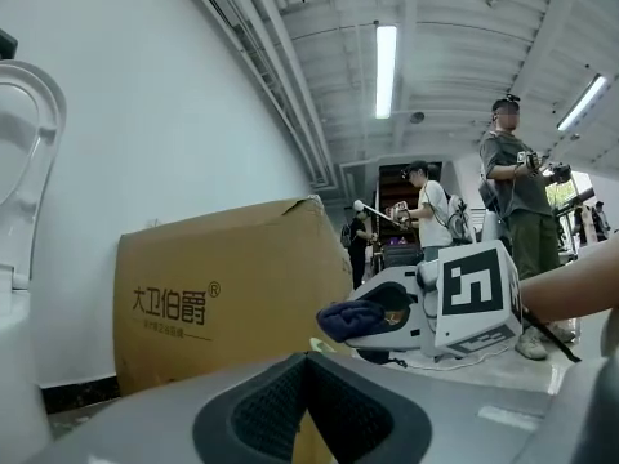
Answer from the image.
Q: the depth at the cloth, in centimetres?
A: Looks like 22.4 cm.
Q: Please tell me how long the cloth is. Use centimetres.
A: It's 8.4 cm long.
